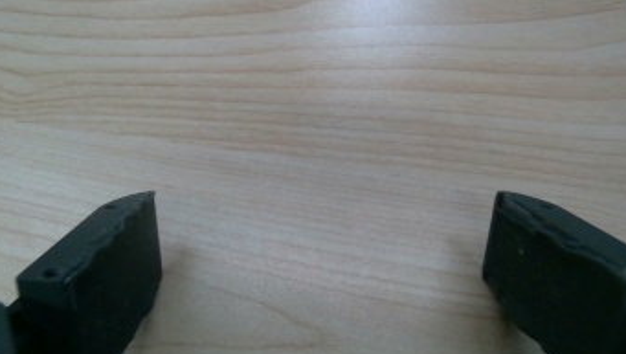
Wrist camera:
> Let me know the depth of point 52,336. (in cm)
5.7 cm.
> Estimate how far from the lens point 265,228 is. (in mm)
107 mm.
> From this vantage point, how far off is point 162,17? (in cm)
14.6 cm.
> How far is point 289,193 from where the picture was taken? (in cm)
11.3 cm.
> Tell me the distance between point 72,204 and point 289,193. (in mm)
61 mm.
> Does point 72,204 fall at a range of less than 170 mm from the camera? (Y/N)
Y.
